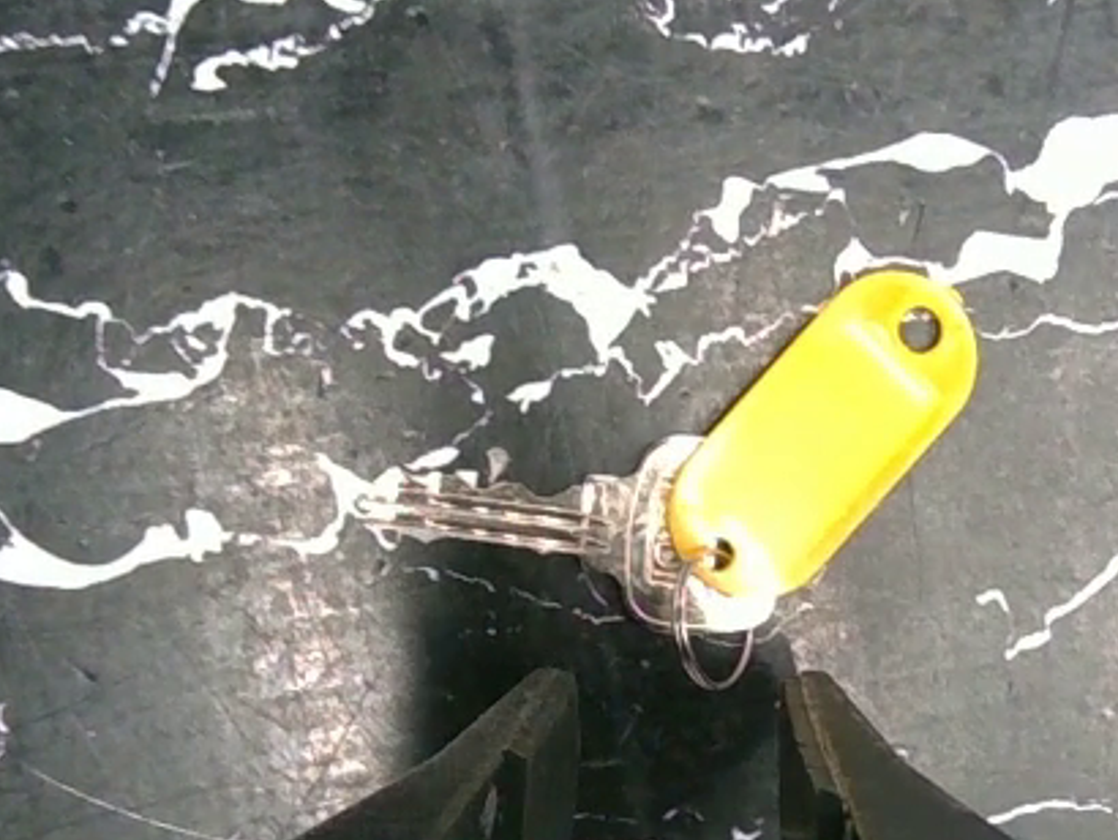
[INFO] breadth of the yellow tag: 2.2cm.
[INFO] the yellow tag depth (from camera): 15.0cm.
[INFO] the yellow tag span: 4.9cm.
